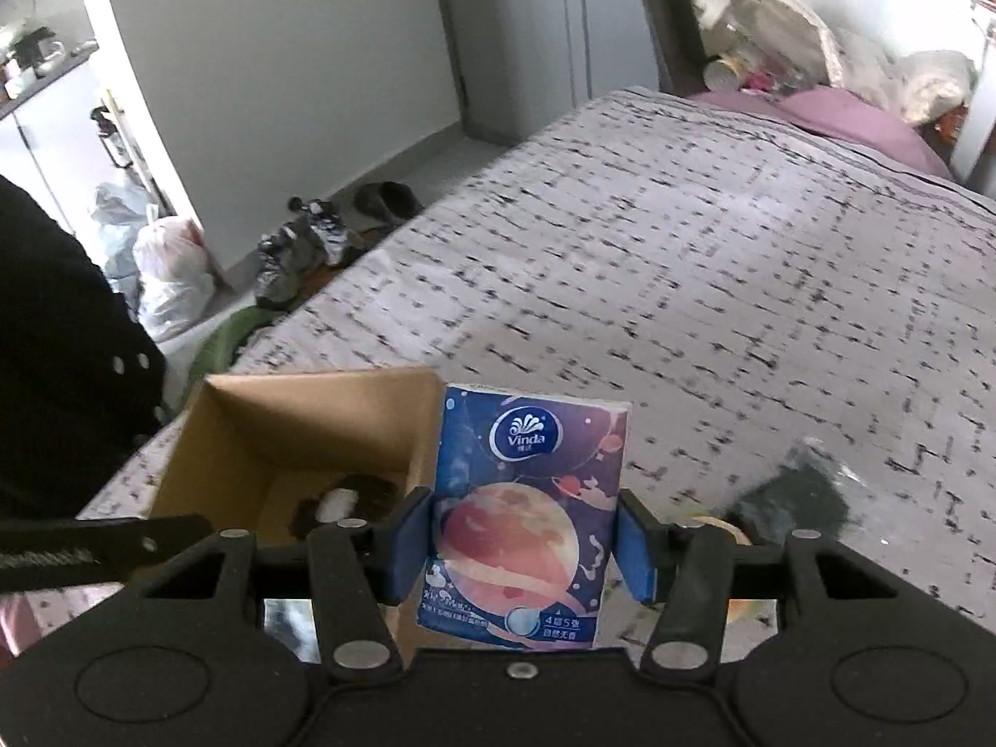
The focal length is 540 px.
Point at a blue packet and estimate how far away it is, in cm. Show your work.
Position in the image: (528, 468)
Edges: (434, 508), (611, 530)
Apparent size = sqrt((611 - 434)^2 + (530 - 508)^2) = 178 px
Physical size: about 4.1 cm
Depth = focal length * physical size / apparent size = 540 * 4.1 / 178 = 12.4 cm
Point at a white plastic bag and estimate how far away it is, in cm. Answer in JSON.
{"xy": [170, 255], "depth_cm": 110.0}
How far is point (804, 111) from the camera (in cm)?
60.5
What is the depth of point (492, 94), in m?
1.52
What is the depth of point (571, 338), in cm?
38.6
